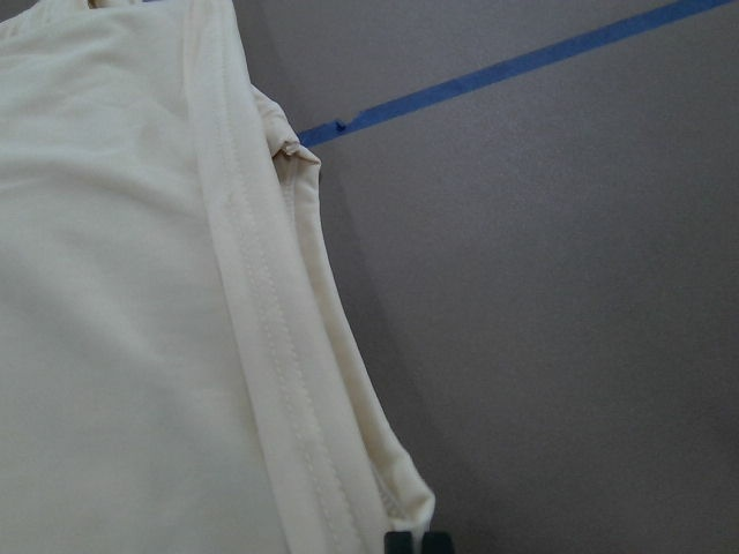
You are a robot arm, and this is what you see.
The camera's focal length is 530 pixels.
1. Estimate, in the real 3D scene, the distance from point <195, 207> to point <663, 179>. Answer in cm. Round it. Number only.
19
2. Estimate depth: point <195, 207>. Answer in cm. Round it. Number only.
24
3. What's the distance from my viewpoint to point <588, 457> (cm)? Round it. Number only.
18
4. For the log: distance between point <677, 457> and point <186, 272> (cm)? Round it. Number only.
19
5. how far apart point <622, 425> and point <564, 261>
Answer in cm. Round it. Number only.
6
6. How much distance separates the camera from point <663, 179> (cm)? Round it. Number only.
21
